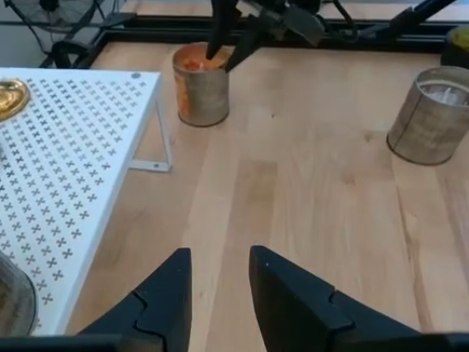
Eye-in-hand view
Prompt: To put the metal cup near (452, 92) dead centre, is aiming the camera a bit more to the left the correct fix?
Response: no

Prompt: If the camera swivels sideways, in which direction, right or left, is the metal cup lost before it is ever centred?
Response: left

